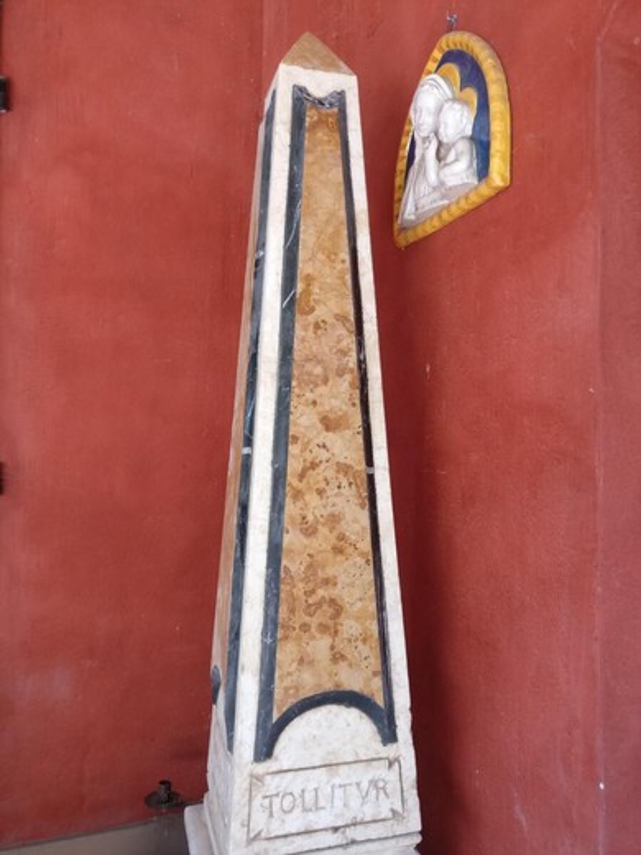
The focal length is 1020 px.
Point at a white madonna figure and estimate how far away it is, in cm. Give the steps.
Pixel: (423, 140)
Opposite edges: (410, 224), (434, 74)
Apparent size = sqrt((434 - 410)^2 + (224 - 74)^2) = 152 px
Physical size ≈ 33.4 cm
Depth = focal length * physical size / apparent size = 1020 * 33.4 / 152 = 224.1 cm
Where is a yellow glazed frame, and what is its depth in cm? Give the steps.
Pixel: (495, 140)
Opposite edges: (429, 234), (488, 45)
Apparent size = sqrt((488 - 429)^2 + (234 - 45)^2) = 198 px
Physical size ≈ 40.2 cm
Depth = focal length * physical size / apparent size = 1020 * 40.2 / 198 = 207.1 cm
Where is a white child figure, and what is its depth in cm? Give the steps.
Pixel: (452, 150)
Opposite edges: (446, 201), (457, 99)
Apparent size = sqrt((457 - 446)^2 + (201 - 99)^2) = 103 px
Physical size ≈ 21.8 cm
Depth = focal length * physical size / apparent size = 1020 * 21.8 / 103 = 215.9 cm
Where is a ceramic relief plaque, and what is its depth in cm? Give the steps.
Pixel: (452, 138)
Opposite edges: (424, 235), (480, 38)
Apparent size = sqrt((480 - 424)^2 + (235 - 38)^2) = 205 px
Physical size ≈ 43.9 cm
Depth = focal length * physical size / apparent size = 1020 * 43.9 / 205 = 218.4 cm
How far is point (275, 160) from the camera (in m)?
2.21
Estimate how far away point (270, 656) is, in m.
2.10
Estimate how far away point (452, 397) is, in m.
2.28
